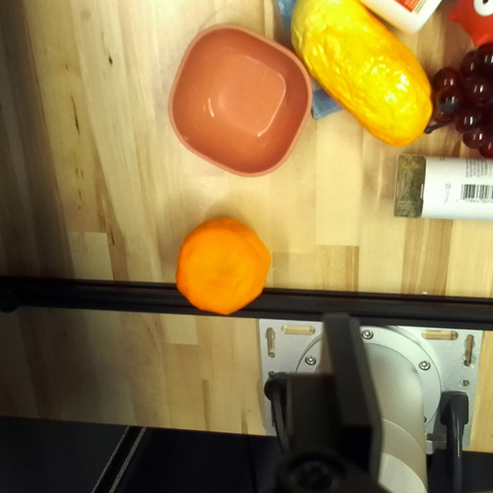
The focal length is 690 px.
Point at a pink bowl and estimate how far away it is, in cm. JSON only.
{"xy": [241, 95], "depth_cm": 49.9}
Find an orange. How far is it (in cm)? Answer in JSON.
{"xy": [224, 254], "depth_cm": 51.6}
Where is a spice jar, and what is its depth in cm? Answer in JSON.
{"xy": [450, 189], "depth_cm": 47.4}
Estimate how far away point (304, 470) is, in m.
0.103
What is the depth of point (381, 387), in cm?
50.5
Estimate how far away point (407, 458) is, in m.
0.449
